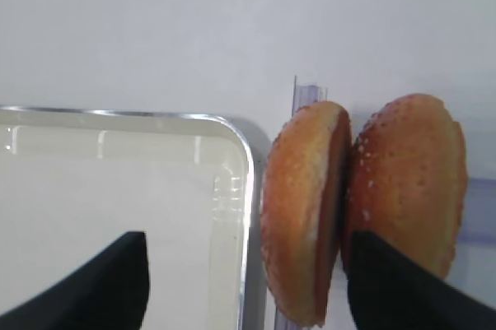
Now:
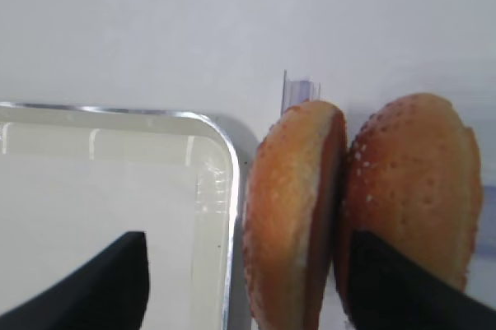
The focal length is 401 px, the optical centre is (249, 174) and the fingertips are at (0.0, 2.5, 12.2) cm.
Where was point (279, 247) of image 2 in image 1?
[293, 223]
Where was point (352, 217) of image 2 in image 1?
[355, 202]
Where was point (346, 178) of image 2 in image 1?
[351, 169]
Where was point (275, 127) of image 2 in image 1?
[288, 124]
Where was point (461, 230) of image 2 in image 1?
[450, 208]
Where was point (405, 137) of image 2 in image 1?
[402, 130]
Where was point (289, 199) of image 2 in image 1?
[302, 182]
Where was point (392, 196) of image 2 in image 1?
[390, 180]
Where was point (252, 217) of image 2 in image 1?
[269, 200]
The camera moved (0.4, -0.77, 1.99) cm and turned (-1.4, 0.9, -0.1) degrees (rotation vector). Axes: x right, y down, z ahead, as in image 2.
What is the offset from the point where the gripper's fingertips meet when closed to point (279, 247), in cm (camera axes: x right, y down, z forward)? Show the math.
In image 1: (293, 223)
Lens distortion: small
Corrected for the turn = (293, 223) rotated by (1.4, -0.9, 0.1) degrees = (286, 213)
Shift in y = 213 - 247 = -34 px
Pixels from centre = 213 - 174 = 39 px
Depth = (focal length * move down - pixels from centre * move ahead) / shift = (401 * (-0.77) - 39 * 1.99) / (-34) = (-308.77 - 77.61) / (-34) = -386.38 / (-34) = 11.4 cm
Right of the camera = (x - centre x) * depth / focal length = (279 - 249) * 11.4 / 401 = 0.9 cm
Down from the camera = (y - centre y) * depth / focal length = (247 - 174) * 11.4 / 401 = 2.1 cm
From the fingertips = (right, down, depth) - fingertips = (0.9, 2.1, 11.4) - (0.0, 2.5, 12.2) = (0.9, -0.4, -0.8) cm
Between the fingers? yes
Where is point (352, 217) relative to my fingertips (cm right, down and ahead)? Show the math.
In image 1: (355, 202)
Lens distortion: small
Corrected for the turn = (355, 202) rotated by (1.4, -0.9, 0.1) degrees = (348, 192)
Shift in y = 192 - 217 = -25 px
Pixels from centre = 192 - 174 = 18 px
Depth = (focal length * move down - pixels from centre * move ahead) / shift = (401 * (-0.77) - 18 * 1.99) / (-25) = (-308.77 - 35.82) / (-25) = -344.59 / (-25) = 13.8 cm
Right of the camera = (x - centre x) * depth / focal length = (352 - 249) * 13.8 / 401 = 3.5 cm
Down from the camera = (y - centre y) * depth / focal length = (217 - 174) * 13.8 / 401 = 1.5 cm
From the fingertips = (right, down, depth) - fingertips = (3.5, 1.5, 13.8) - (0.0, 2.5, 12.2) = (3.5, -1.0, 1.6) cm
Between the fingers? no
